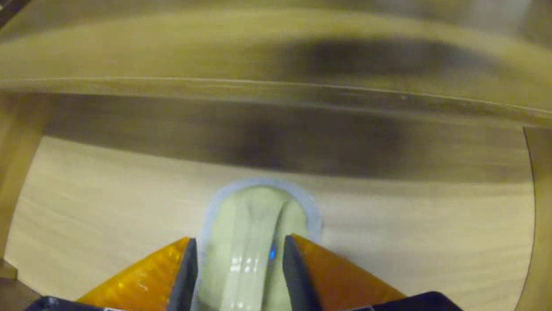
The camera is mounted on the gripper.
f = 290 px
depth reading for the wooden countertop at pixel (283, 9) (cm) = 12.5
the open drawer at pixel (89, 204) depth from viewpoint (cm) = 20.9
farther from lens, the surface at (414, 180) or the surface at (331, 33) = surface at (414, 180)
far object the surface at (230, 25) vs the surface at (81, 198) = surface at (81, 198)
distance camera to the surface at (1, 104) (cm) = 17.0
